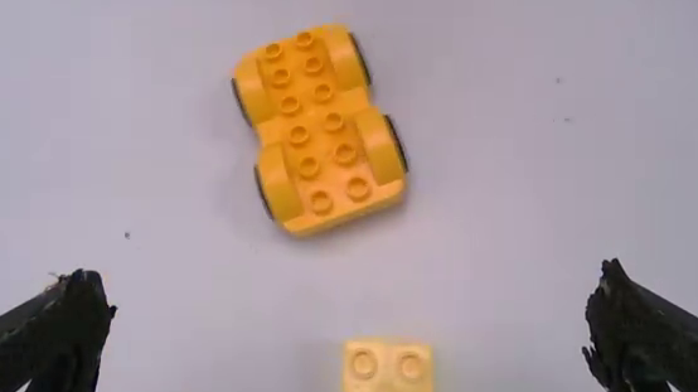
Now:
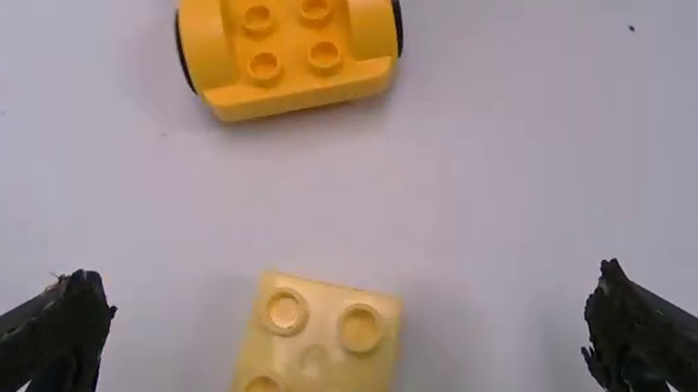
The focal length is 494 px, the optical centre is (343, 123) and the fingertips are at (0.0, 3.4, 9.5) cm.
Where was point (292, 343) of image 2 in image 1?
[371, 382]
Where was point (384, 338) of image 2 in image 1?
[426, 369]
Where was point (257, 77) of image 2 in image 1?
[316, 208]
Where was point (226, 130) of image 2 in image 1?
[297, 240]
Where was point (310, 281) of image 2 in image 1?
[374, 341]
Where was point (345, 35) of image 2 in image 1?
[368, 169]
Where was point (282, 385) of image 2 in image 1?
out of view
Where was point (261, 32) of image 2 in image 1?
[312, 175]
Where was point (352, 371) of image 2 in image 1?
out of view
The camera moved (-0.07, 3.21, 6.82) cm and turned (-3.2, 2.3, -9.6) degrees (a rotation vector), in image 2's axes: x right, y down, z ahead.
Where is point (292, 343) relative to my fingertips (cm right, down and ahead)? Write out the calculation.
Match in image 1: (371, 382)
Lens distortion: small
With the camera's turn undone = (371, 382) rotated by (3.2, -2.3, 9.6) degrees = (311, 347)
Disparity in x = 311 - 292 = 19 px
Pixels from centre = 311 - 343 = -32 px
Depth = (focal length × move right - pixels from centre × move ahead) / disparity = (494 × (-0.07) - (-32) × 6.82) / 19 = (-34.58 - (-218.24)) / 19 = 183.66 / 19 = 9.7 cm
Right of the camera = (x - centre x) × depth / focal length = (292 - 343) × 9.7 / 494 = -1.0 cm
Down from the camera = (y - centre y) × depth / focal length = (343 - 123) × 9.7 / 494 = 4.3 cm
From the fingertips = (right, down, depth) - fingertips = (-1.0, 4.3, 9.7) - (0.0, 3.4, 9.5) = (-1.0, 0.9, 0.2) cm
If I closed now, would that point be between the fingertips? yes
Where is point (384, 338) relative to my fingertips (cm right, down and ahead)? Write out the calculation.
Match in image 1: (426, 369)
Lens distortion: small
With the camera's turn undone = (426, 369) rotated by (3.2, -2.3, 9.6) degrees = (365, 343)
Disparity in x = 365 - 384 = -19 px
Pixels from centre = 365 - 343 = 22 px
Depth = (focal length × move right - pixels from centre × move ahead) / disparity = (494 × (-0.07) - 22 × 6.82) / (-19) = (-34.58 - 150.04) / (-19) = -184.62 / (-19) = 9.7 cm
Right of the camera = (x - centre x) × depth / focal length = (384 - 343) × 9.7 / 494 = 0.8 cm
Down from the camera = (y - centre y) × depth / focal length = (338 - 123) × 9.7 / 494 = 4.2 cm
From the fingertips = (right, down, depth) - fingertips = (0.8, 4.2, 9.7) - (0.0, 3.4, 9.5) = (0.8, 0.8, 0.2) cm
If I closed now, would that point be between the fingertips? yes
